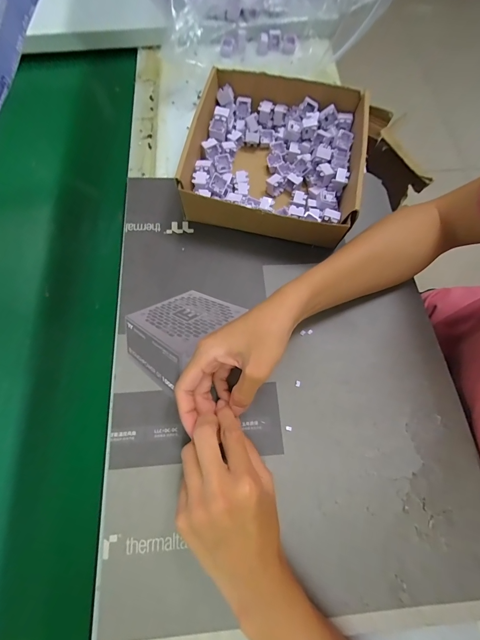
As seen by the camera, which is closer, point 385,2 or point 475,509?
point 475,509

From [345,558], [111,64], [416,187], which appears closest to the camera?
[345,558]

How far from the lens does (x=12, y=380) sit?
35.3cm

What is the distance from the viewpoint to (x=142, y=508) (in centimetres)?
27.5

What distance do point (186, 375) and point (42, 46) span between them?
59.3 centimetres

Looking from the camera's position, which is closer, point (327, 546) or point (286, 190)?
point (327, 546)

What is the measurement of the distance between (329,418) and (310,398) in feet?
0.087

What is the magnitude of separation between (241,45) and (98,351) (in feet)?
1.809

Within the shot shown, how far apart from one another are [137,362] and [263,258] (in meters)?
0.193

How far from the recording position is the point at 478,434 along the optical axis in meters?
0.307

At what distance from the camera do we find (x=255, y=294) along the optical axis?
1.162 ft

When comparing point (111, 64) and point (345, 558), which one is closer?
point (345, 558)

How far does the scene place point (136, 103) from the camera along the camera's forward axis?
0.468 m

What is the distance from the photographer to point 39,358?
0.359 meters

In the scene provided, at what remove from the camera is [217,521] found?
208mm

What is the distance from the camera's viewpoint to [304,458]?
29.1cm

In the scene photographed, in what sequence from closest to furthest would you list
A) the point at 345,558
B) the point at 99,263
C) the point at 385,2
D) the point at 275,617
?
the point at 275,617 → the point at 345,558 → the point at 99,263 → the point at 385,2

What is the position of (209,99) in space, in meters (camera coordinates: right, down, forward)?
(-0.040, -0.288, 0.385)

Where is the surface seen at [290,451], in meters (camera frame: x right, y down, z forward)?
(0.050, 0.129, 0.294)

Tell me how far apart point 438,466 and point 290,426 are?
149 millimetres

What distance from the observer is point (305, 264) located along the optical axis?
370 mm

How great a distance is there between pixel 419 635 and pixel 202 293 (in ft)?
1.201

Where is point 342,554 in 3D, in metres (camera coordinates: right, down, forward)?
(0.092, 0.211, 0.268)
